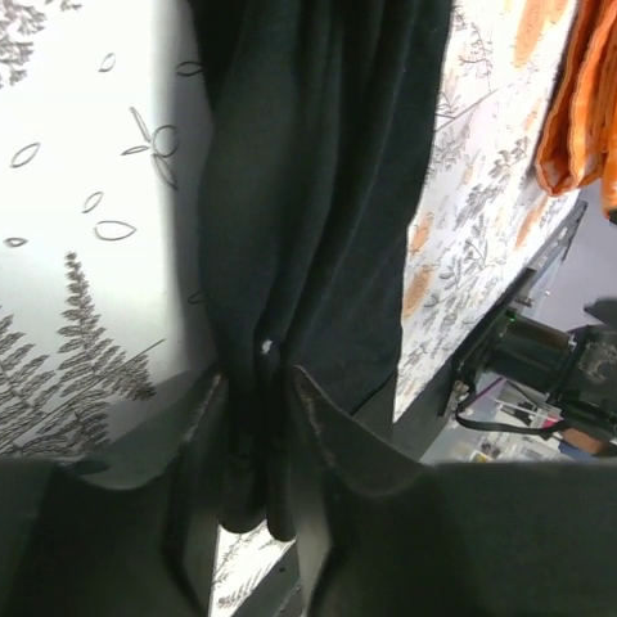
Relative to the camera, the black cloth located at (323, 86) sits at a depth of 11.4 cm.
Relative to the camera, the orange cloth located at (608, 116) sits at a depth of 32.7 cm.
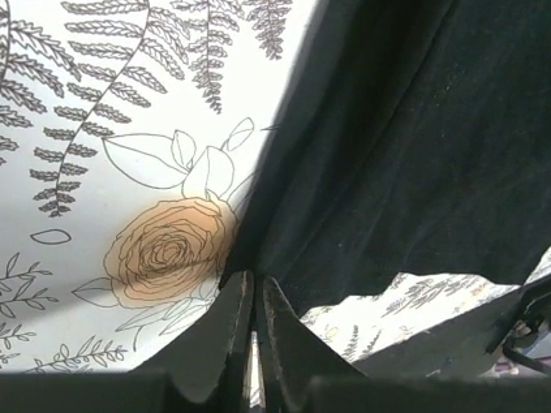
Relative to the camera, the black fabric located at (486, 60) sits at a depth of 16.0 cm.
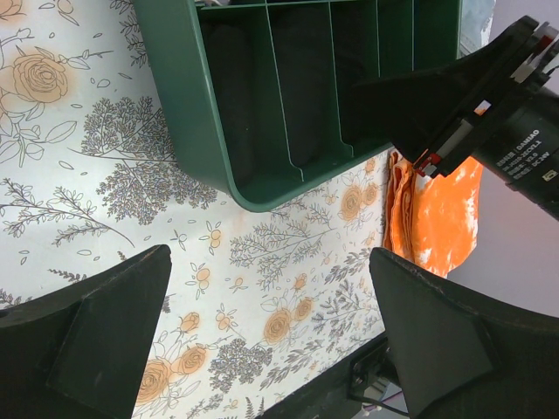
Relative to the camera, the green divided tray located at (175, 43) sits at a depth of 18.5 cm.
